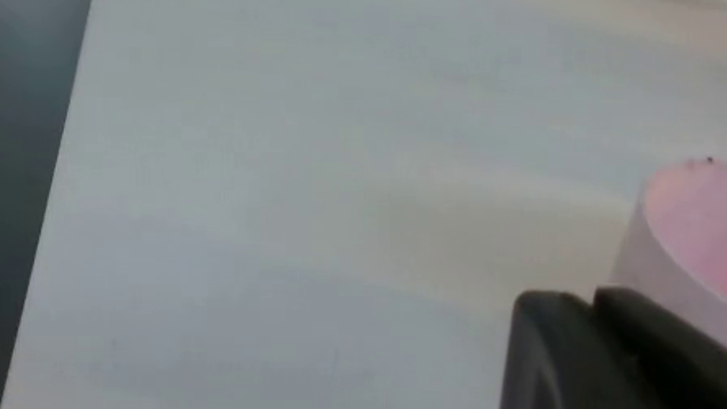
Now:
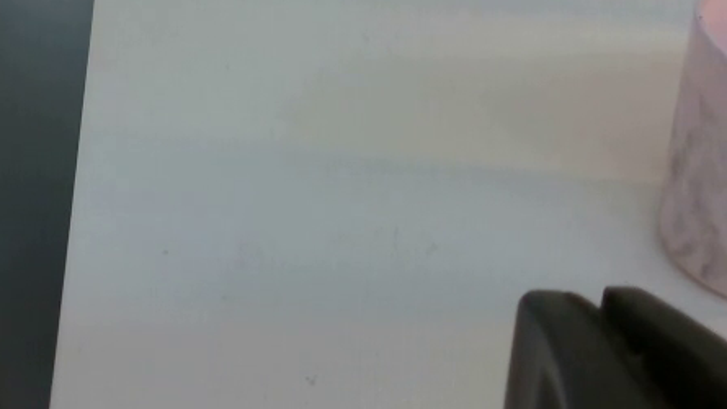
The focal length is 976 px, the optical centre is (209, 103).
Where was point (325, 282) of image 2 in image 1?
[267, 391]
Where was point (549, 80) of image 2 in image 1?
[496, 220]
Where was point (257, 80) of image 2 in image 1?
[225, 176]
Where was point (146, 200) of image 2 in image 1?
[106, 283]
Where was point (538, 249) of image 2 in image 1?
[466, 387]
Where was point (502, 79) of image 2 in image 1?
[453, 211]
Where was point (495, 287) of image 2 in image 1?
out of view
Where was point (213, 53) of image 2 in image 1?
[186, 141]
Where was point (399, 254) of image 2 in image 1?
[338, 373]
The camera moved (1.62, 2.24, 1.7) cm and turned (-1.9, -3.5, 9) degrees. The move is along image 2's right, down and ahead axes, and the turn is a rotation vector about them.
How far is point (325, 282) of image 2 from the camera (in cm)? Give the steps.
In image 1: (267, 391)
Lens distortion: small
Without the rotation = (267, 391) rotated by (1.9, 3.5, -9) degrees = (368, 341)
Disparity in y = 341 - 282 = 59 px
Pixels from centre = 341 - 103 = 238 px
Depth = (focal length · move down - pixels from centre · move ahead) / disparity = (976 · 2.24 - 238 · 1.7) / 59 = (2186.24 - 404.6) / 59 = 1781.64 / 59 = 30.2 cm
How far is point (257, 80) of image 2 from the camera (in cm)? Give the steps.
In image 1: (225, 176)
Lens distortion: small
Without the rotation = (225, 176) rotated by (1.9, 3.5, -9) degrees = (293, 136)
Disparity in y = 136 - 80 = 56 px
Pixels from centre = 136 - 103 = 33 px
Depth = (focal length · move down - pixels from centre · move ahead) / disparity = (976 · 2.24 - 33 · 1.7) / 56 = (2186.24 - 56.1) / 56 = 2130.14 / 56 = 38.0 cm
